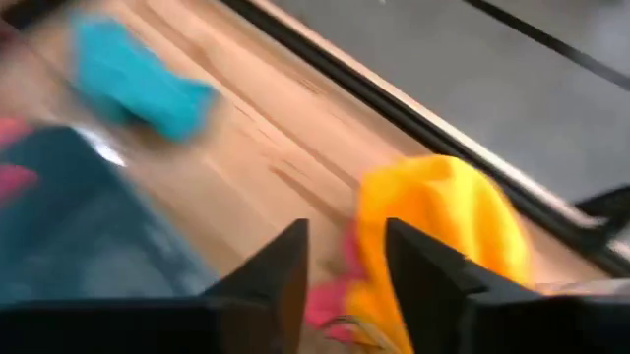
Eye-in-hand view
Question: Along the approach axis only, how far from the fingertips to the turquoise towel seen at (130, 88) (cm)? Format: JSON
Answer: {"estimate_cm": 29.2}

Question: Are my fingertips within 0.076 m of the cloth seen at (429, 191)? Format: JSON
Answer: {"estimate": false}

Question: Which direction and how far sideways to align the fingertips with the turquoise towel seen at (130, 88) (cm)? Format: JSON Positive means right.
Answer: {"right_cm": -23.5}

